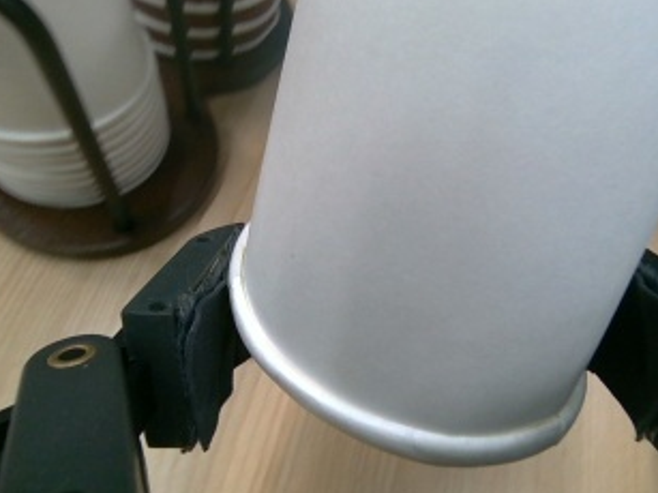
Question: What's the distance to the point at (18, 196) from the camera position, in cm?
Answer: 19.9

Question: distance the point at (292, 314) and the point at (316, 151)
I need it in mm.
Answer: 25

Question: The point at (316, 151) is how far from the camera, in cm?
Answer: 6.1

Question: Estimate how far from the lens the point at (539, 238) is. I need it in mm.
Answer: 55

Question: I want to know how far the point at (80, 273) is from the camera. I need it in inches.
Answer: 7.9

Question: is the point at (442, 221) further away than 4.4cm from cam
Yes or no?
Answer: yes

